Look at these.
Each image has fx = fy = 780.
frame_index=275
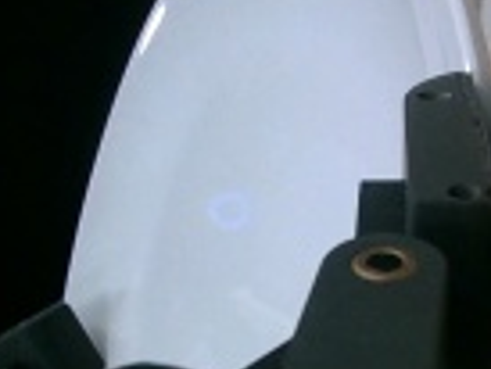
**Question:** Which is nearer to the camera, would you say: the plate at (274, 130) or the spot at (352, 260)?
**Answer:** the spot at (352, 260)

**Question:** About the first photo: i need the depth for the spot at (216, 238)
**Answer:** 22.7 cm

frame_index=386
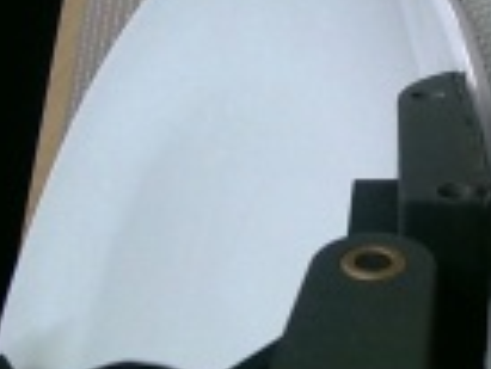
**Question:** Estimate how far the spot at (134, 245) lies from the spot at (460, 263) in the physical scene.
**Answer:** 16.8 cm

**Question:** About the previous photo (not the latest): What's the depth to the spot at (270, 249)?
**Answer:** 20.4 cm

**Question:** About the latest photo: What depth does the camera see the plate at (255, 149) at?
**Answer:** 18.6 cm

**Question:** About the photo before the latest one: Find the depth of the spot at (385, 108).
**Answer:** 16.7 cm

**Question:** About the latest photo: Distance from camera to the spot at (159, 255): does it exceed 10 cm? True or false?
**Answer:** true

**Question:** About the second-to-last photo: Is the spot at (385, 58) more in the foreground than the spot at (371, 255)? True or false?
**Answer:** false

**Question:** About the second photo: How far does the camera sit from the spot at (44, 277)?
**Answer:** 26.0 cm

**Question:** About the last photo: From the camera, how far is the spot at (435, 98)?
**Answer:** 9.2 cm

